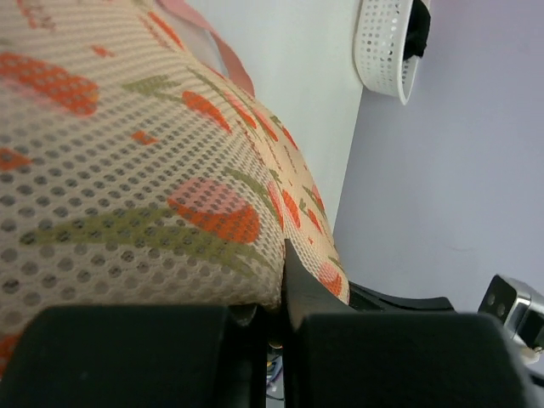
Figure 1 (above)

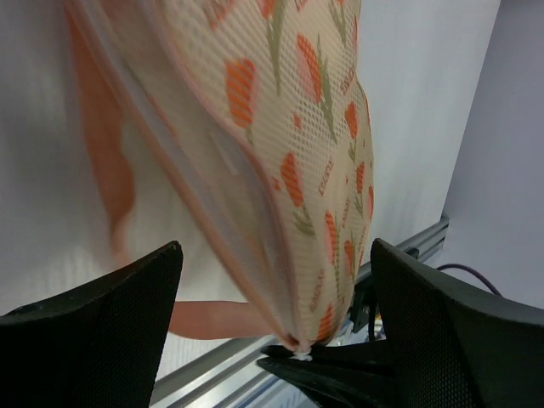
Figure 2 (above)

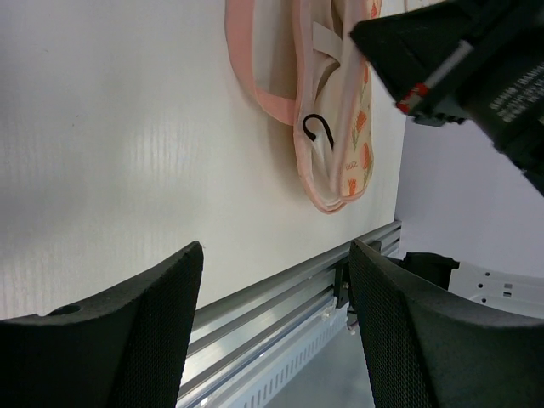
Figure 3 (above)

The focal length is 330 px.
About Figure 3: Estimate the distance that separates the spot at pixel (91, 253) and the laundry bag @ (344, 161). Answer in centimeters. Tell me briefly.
23.3 centimetres or so.
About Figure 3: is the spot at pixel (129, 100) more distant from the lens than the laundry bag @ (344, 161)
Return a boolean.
false
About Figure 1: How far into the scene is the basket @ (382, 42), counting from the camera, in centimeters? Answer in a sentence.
I'd estimate 53.6 centimetres.
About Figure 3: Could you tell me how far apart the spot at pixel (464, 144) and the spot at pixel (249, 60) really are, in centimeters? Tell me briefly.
Estimated: 64.0 centimetres.
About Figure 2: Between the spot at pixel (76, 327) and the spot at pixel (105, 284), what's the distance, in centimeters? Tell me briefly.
About 2.4 centimetres apart.
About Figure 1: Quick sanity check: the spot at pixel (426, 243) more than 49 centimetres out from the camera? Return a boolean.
true
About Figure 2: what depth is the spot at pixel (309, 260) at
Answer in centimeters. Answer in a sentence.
The depth is 15.2 centimetres.
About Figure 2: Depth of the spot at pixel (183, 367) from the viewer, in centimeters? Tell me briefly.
21.5 centimetres from the camera.
